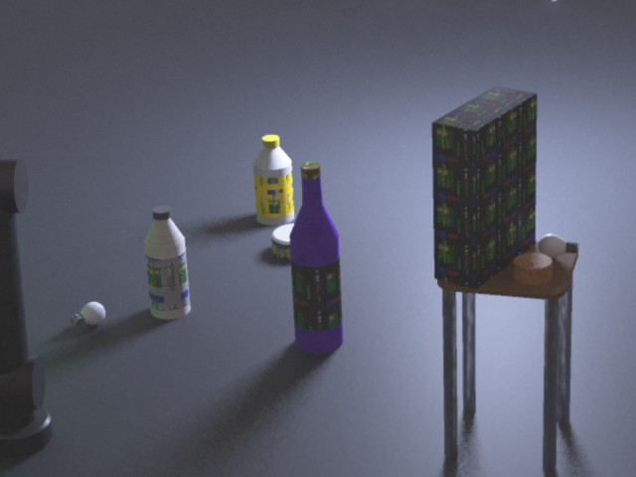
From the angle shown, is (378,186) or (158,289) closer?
(158,289)

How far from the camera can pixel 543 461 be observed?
2.276 meters

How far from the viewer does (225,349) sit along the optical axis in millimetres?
2635

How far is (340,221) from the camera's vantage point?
3065 mm

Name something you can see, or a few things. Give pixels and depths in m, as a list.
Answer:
- bulb (89, 315): 2.707 m
- box (484, 185): 2.136 m

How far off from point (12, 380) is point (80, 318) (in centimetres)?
37.8

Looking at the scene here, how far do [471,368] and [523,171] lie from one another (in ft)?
1.084

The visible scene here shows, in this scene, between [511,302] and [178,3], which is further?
[178,3]

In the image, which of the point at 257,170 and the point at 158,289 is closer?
the point at 158,289

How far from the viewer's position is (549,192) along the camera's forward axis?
314.4 cm

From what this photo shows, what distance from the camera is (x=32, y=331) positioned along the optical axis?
2719 millimetres

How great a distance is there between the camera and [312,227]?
253.1 centimetres

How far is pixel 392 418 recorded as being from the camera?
242.0 centimetres

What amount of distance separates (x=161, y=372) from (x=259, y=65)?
145.6cm

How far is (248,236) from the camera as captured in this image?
3023 millimetres

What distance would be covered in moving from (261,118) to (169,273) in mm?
929

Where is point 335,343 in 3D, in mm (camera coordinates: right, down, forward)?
(27, 164, 2613)

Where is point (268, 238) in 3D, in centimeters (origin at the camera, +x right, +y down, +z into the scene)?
(-8.9, -0.1, 301.1)
